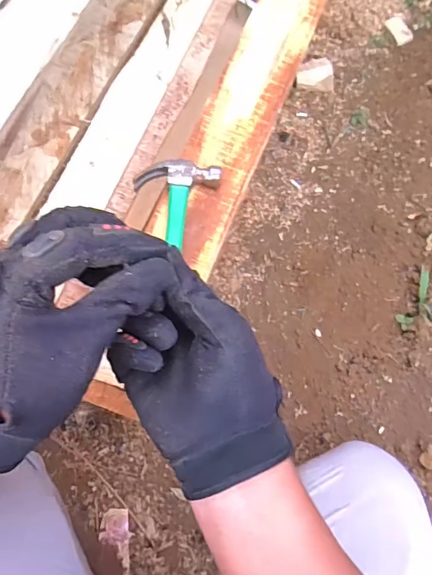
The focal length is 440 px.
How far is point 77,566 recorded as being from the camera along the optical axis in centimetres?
35.9

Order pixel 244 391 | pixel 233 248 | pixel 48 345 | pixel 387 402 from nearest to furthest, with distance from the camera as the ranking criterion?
1. pixel 48 345
2. pixel 244 391
3. pixel 387 402
4. pixel 233 248

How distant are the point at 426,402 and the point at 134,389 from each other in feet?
1.895

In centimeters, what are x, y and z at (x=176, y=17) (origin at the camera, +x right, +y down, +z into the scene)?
(-5.0, -34.8, 56.3)

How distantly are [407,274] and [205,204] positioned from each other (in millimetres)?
468

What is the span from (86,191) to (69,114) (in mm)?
263

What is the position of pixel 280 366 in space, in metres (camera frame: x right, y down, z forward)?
(0.118, 0.144, 0.799)

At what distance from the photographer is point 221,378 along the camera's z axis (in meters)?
0.261

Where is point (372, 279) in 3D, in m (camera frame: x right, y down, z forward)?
(0.290, -0.014, 0.811)

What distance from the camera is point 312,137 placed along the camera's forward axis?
983 mm

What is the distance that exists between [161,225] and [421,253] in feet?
1.739

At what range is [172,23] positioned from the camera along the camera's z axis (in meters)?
0.559

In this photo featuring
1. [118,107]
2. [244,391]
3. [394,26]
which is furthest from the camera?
[394,26]

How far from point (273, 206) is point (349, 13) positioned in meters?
0.592

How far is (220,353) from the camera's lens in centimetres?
26.4

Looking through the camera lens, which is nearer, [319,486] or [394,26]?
[319,486]

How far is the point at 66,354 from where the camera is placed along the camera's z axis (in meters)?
0.235

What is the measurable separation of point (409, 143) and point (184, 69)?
19.52 inches

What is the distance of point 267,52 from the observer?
1.921ft

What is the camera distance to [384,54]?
105.9cm

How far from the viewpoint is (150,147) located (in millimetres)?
689

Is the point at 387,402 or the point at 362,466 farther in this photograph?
the point at 387,402
